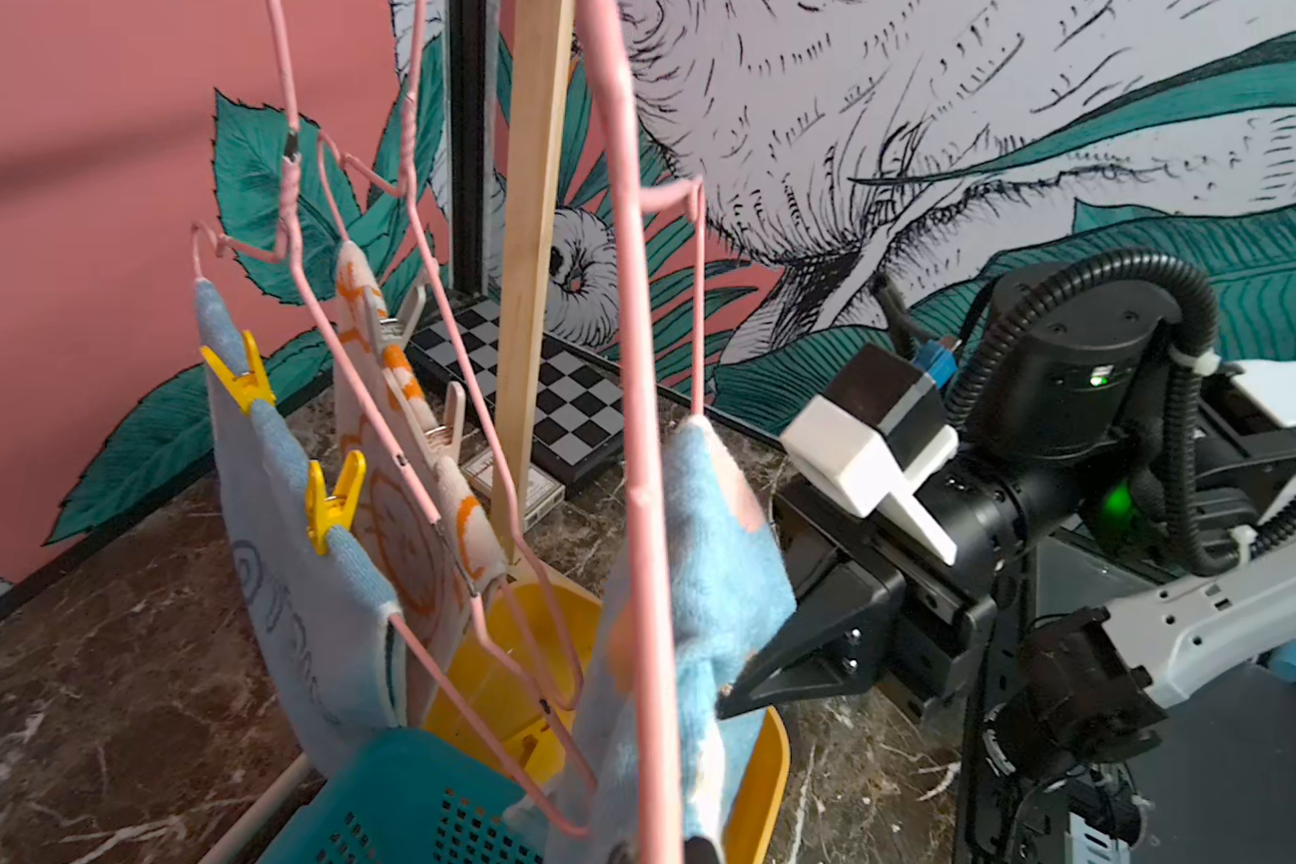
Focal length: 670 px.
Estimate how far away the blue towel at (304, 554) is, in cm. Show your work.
True size ~ 19.1 cm
Edges: (253, 403), (368, 739)
Apparent size = sqrt((368 - 253)**2 + (739 - 403)**2) = 355 px
Distance = focal length * true size / apparent size = 670 * 19.1 / 355 = 36.0 cm
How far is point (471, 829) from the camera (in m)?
0.401
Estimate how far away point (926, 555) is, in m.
0.266
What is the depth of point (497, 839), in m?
0.395
